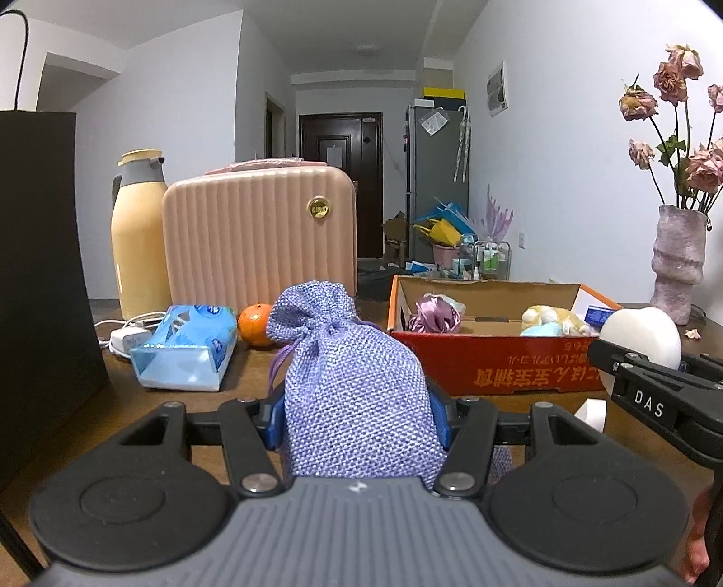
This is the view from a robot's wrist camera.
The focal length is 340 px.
Estimate depth: pixel (489, 174). Give it in millimetres. 2300
Estimate the camera's range to the purple pouch located at (352, 384). Give it in millimetres. 112
Which is closer to the camera if you compare pixel (279, 192) and pixel (95, 123)? pixel (279, 192)
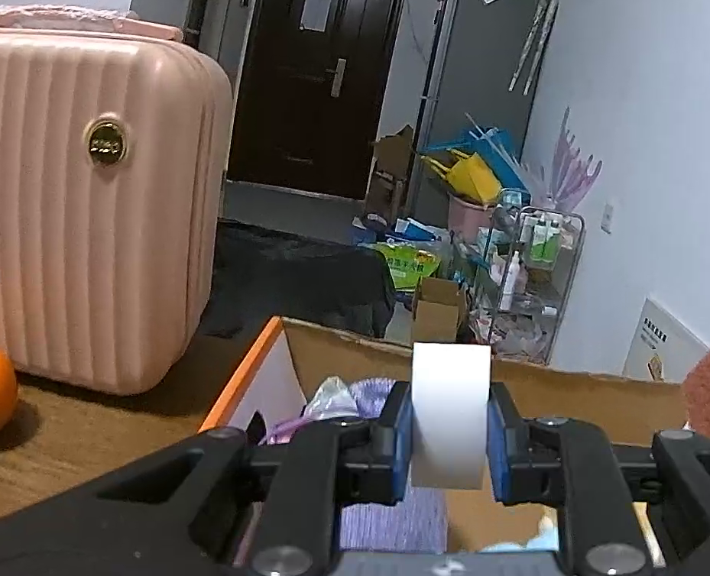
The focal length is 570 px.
Estimate depth: the white sponge block located at (452, 411). Give it in millimetres. 136
Estimate the camera's range to the brown table located at (73, 457). Give it in millimetres. 311
Which is closer to the camera if you compare pixel (285, 156) and the open cardboard box located at (272, 357)? open cardboard box located at (272, 357)
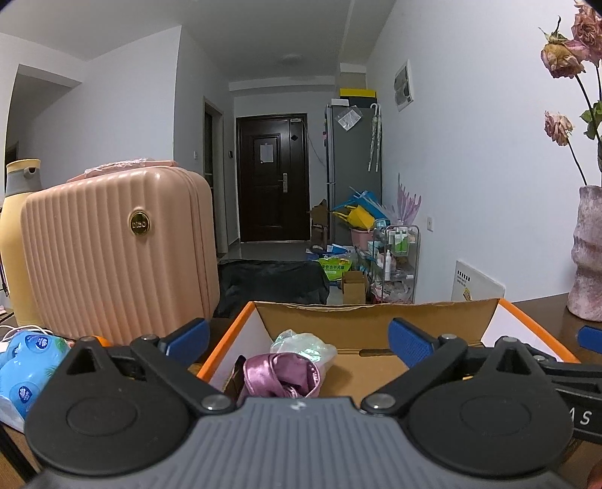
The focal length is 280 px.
Estimate depth: pixel (456, 266). Give it in millimetres. 1285
Estimate the camera's range to pixel (219, 293). Give it in millimetres. 419
Which is closer to the camera if you compare pixel (123, 212) and pixel (332, 145)? pixel (123, 212)
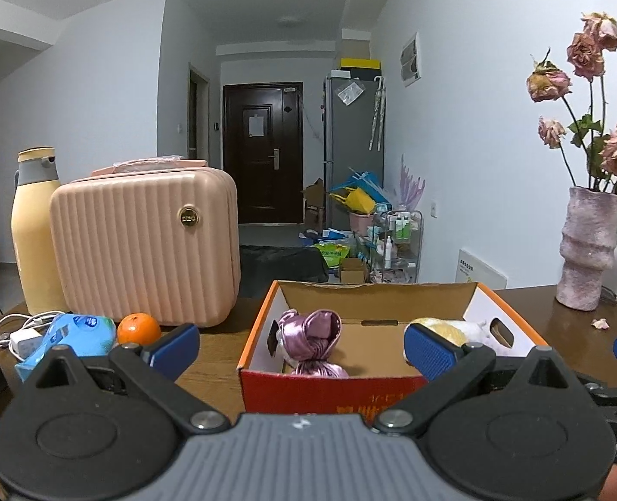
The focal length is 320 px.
Estimate depth: the cardboard box located at (326, 390). Give it in millimetres. 267
Estimate the camera's range to the scrunchie located at (311, 338). Give it in millimetres. 323
Which is closer to the camera if you compare pixel (281, 136) and pixel (384, 149)? pixel (384, 149)
